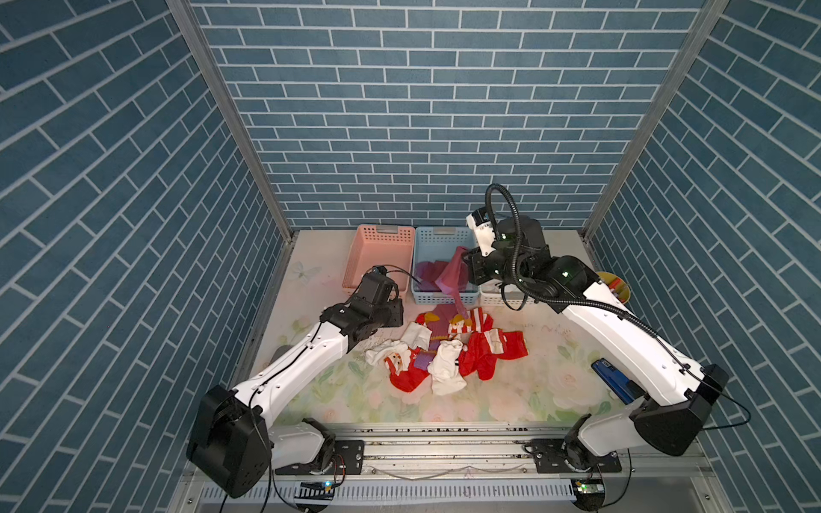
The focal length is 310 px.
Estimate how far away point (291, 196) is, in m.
1.13
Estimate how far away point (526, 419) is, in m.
0.81
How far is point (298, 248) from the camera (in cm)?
120.2
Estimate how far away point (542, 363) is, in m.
0.91
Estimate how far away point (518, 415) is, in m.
0.82
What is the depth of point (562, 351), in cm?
93.1
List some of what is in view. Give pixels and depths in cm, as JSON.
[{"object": "red white sock", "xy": [482, 351], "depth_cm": 89.4}]
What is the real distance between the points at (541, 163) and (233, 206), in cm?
96.2
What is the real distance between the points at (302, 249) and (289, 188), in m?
0.23
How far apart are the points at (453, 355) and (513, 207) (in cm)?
51.0
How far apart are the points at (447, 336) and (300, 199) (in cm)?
72.1
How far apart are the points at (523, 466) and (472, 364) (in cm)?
25.9
